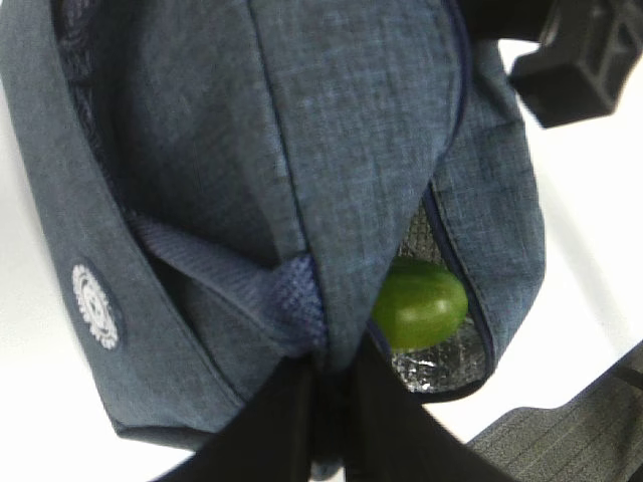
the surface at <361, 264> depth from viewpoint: 3.8 in
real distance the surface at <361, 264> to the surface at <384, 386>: 0.9 in
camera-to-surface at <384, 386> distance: 3.5 in
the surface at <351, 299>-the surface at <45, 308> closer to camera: the surface at <351, 299>
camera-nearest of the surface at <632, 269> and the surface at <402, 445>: the surface at <402, 445>
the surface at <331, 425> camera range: 4.0 in
